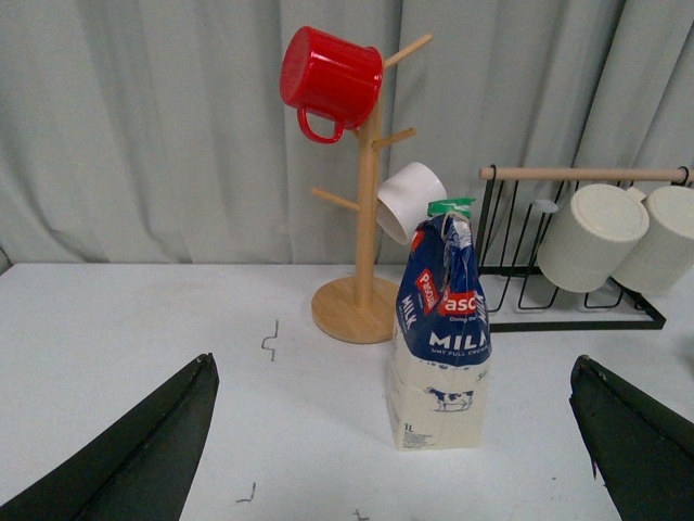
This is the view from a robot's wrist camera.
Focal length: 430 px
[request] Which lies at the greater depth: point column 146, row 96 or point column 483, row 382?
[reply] point column 146, row 96
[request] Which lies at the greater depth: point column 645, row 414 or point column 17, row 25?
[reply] point column 17, row 25
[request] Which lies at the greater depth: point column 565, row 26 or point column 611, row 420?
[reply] point column 565, row 26
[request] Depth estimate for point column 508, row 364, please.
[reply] about 0.469 metres
